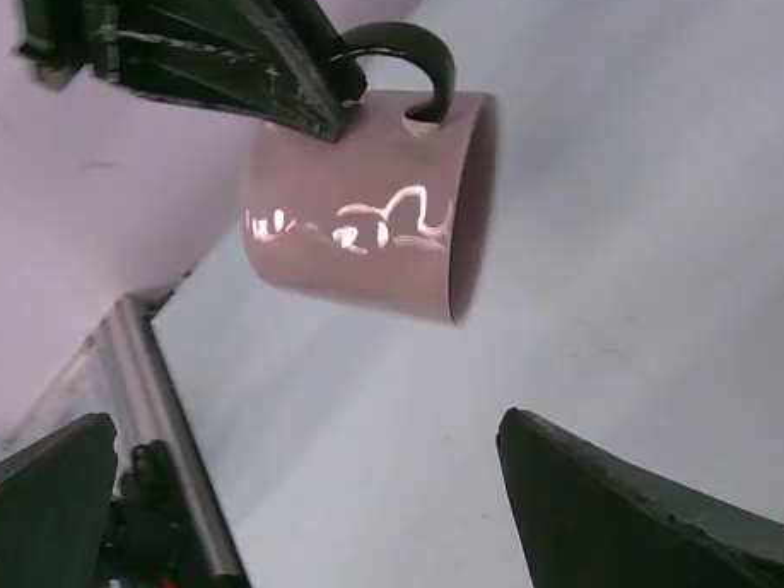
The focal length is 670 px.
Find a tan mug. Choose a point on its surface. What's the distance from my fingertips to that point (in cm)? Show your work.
Where the fingertips would meet: pixel (306, 423), depth ~ 14.9 cm
Tan mug: pixel (369, 219), depth ~ 23.4 cm
Forward = object depth - fingertip depth = 23.4 - 14.9 = 8.5 cm
Right of the fingertips ~ 2.2 cm
Down from the fingertips ~ -6.1 cm
Distance = sqrt(forward**2 + right**2 + down**2) = sqrt(8.5**2 + 2.2**2 + (-6.1)**2) = 10.7 cm
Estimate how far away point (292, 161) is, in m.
0.245
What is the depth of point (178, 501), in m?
0.582
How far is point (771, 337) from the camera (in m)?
0.334
